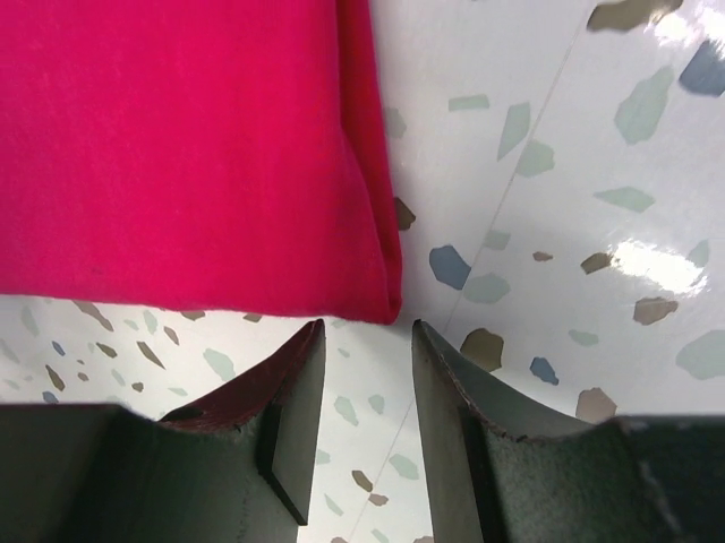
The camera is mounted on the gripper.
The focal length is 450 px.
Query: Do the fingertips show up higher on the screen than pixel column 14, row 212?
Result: No.
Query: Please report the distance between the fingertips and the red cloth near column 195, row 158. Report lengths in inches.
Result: It's 3.1 in.
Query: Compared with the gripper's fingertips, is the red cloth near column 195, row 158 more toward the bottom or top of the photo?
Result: The red cloth near column 195, row 158 is closer to the top edge than the gripper's fingertips.
